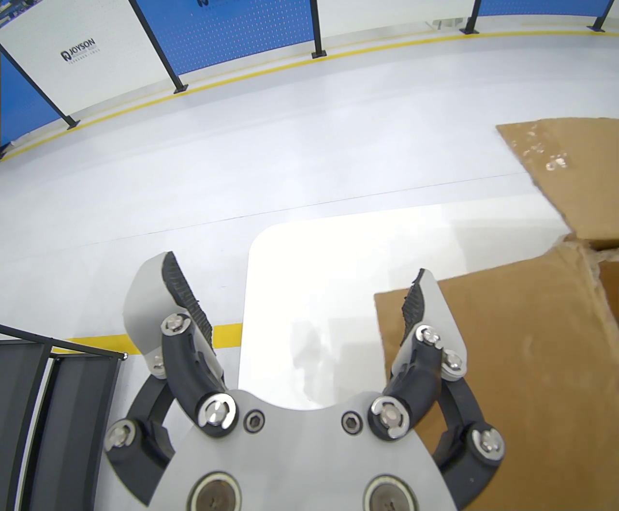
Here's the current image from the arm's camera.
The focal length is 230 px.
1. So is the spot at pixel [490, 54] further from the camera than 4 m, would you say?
No.
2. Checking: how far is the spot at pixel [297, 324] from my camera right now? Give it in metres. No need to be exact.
0.3
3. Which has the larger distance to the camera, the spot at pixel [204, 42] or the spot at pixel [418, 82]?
spot at pixel [204, 42]
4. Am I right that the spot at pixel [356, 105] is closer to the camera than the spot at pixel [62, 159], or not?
Yes.
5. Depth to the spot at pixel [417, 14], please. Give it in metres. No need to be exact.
1.9
